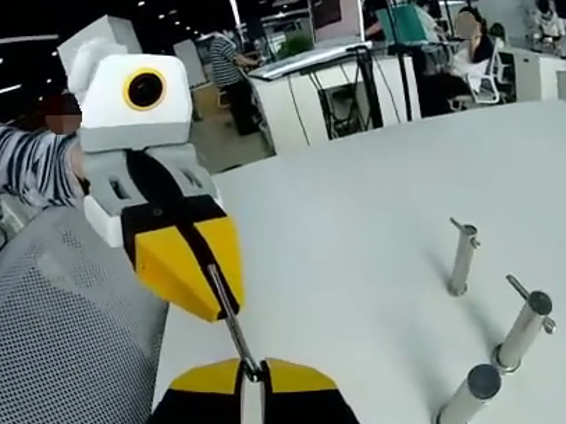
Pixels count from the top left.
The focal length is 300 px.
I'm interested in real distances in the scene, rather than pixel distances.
**Question:** Judging from the image, how far is the spot at pixel (x=337, y=9) from the spot at pixel (x=117, y=167)?
**Answer:** 719 mm

**Question:** Find the distance between the spot at pixel (x=81, y=396) and the camera.
**Answer:** 158 mm

**Question:** Is it the spot at pixel (x=138, y=217) or the spot at pixel (x=117, y=167) that's closer to the camera?
**Answer:** the spot at pixel (x=138, y=217)

